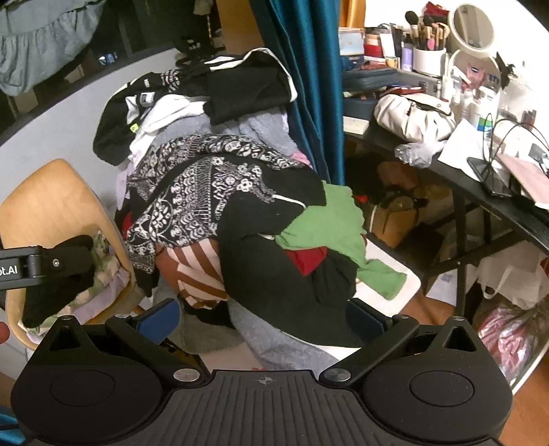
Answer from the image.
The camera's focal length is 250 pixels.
1. depth from camera for point (361, 283)
In centimeters, please. Number only.
56.1
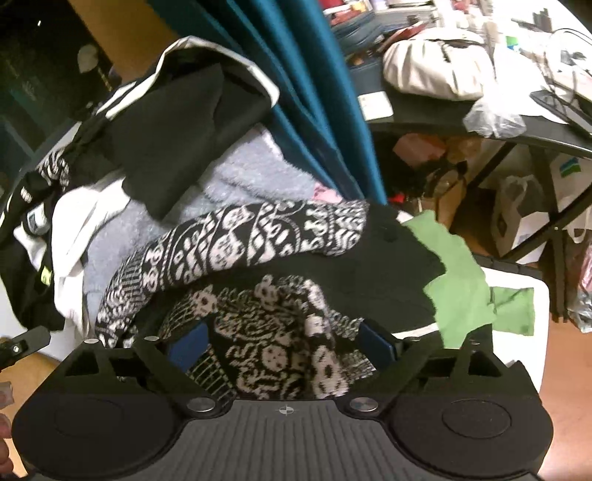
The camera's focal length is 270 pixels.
2. depth from camera for point (215, 191)
In centimeters, please. Number only.
32.4
